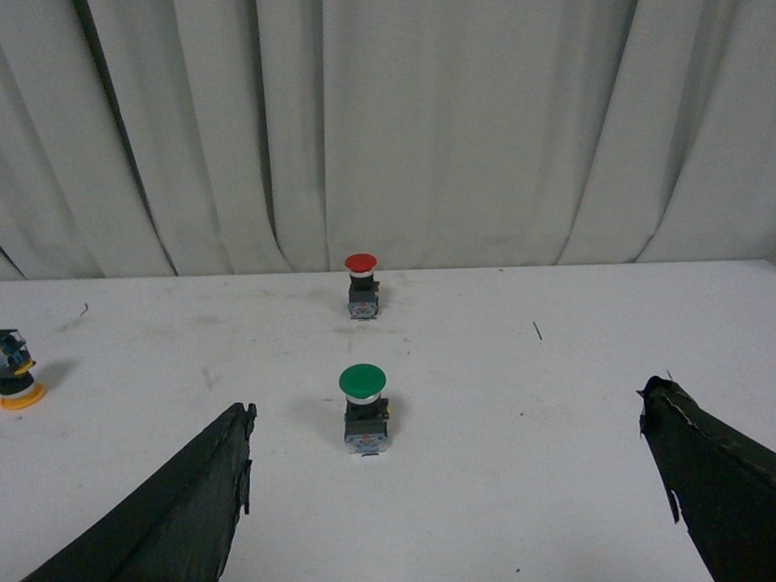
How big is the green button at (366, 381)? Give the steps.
Actual size ≈ 3.7 cm
Edge pixels: (340, 381), (384, 381)
Apparent size = 384 - 340 = 44 px
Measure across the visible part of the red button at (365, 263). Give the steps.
Actual size ≈ 3.6 cm
Edge pixels: (346, 263), (376, 263)
Apparent size = 376 - 346 = 30 px
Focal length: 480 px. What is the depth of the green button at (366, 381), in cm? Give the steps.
Depth = focal length × actual size / apparent size = 480 × 3.7 / 44 = 40.4 cm
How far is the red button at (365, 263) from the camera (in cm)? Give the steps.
Depth = focal length × actual size / apparent size = 480 × 3.6 / 30 = 57.6 cm
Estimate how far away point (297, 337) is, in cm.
58.3
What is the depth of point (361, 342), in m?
0.57
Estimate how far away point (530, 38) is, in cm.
53.4
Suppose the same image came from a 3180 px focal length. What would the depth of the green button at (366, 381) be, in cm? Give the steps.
Depth = focal length × actual size / apparent size = 3180 × 3.7 / 44 = 267.4 cm
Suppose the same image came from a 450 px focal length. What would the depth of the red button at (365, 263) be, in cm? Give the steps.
Depth = focal length × actual size / apparent size = 450 × 3.6 / 30 = 54.0 cm
